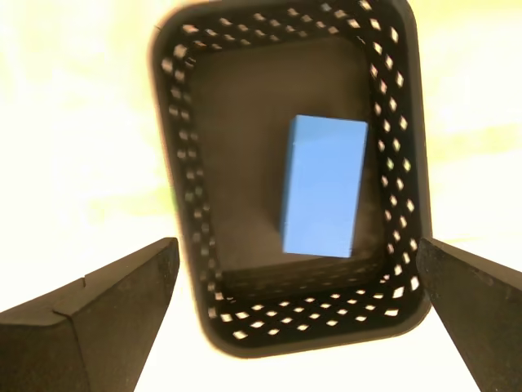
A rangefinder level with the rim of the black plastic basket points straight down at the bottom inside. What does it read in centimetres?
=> 5.5
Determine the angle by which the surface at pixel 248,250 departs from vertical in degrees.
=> 90
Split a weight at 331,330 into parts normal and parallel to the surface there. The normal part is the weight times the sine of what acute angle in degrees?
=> 4
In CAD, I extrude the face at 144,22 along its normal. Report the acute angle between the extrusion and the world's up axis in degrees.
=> 0
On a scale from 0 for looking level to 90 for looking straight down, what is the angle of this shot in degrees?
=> 81
